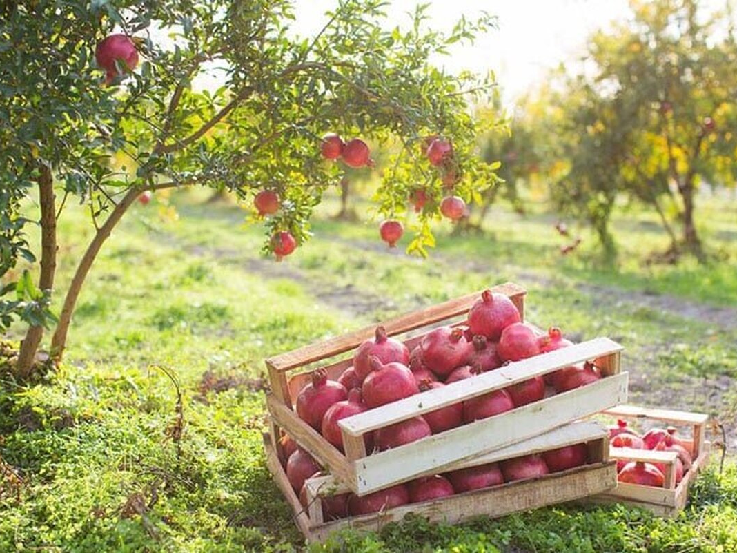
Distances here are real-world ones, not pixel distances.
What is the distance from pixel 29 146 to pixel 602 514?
287 cm

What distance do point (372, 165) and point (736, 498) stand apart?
2.45 metres

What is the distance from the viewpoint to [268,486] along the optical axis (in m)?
4.39

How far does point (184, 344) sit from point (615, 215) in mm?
18291

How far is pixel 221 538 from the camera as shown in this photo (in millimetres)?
3763

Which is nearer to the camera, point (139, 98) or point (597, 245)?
point (139, 98)

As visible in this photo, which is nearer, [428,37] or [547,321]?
[428,37]

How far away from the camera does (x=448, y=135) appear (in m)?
4.79

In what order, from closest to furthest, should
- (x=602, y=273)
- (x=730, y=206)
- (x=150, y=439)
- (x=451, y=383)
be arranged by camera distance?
1. (x=451, y=383)
2. (x=150, y=439)
3. (x=602, y=273)
4. (x=730, y=206)

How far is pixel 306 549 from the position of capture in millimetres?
3507

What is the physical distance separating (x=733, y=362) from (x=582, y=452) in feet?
12.7

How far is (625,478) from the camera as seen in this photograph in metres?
4.23

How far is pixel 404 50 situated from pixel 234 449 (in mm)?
2295

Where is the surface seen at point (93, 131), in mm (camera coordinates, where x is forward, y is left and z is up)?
(4696, 1420, 749)

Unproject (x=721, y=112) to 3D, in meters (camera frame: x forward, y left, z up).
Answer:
(13.55, -5.32, 2.47)

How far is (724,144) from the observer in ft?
43.8

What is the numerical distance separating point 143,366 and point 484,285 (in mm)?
5706

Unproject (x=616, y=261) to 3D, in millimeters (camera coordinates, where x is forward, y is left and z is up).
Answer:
(14155, -3900, 239)

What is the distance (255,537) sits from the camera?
3.74 meters

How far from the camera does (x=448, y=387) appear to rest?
3792 mm

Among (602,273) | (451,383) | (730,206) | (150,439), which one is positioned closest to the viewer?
(451,383)

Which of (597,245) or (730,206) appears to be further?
(730,206)

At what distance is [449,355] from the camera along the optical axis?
4123mm
